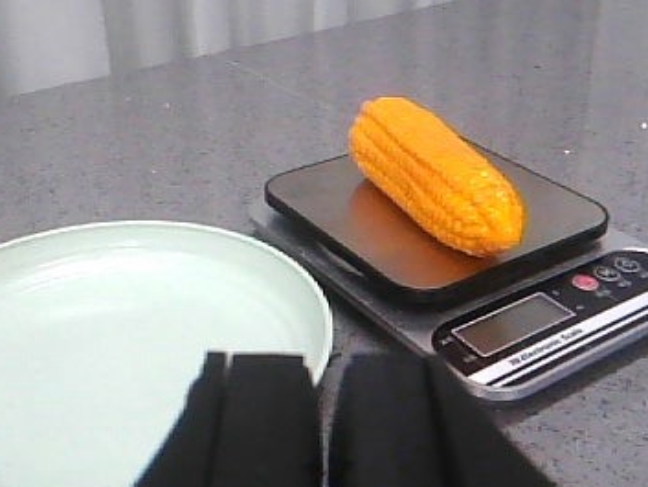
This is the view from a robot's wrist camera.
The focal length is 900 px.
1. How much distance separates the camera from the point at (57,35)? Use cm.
71.6 centimeters
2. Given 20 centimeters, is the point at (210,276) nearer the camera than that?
no
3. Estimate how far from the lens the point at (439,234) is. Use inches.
17.0 inches
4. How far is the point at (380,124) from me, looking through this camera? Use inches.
18.5 inches
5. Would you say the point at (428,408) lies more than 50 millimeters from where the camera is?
yes
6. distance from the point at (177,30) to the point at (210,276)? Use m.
0.397 meters
